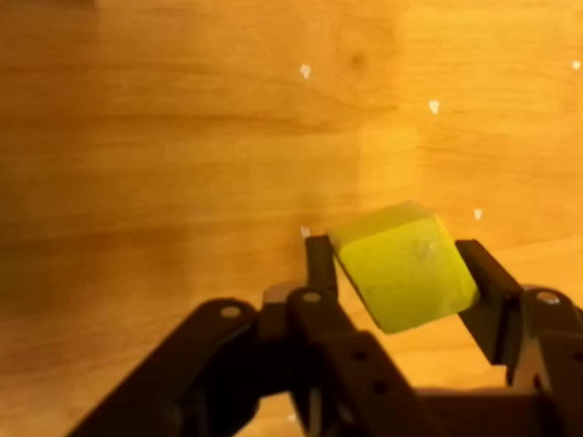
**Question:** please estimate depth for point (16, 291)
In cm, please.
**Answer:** around 20.8 cm

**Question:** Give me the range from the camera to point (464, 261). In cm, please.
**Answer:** around 15.8 cm

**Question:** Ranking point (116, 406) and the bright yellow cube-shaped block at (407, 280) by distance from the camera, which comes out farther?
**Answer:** the bright yellow cube-shaped block at (407, 280)

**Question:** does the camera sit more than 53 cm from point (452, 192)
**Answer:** no

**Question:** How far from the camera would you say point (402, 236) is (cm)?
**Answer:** around 15.0 cm

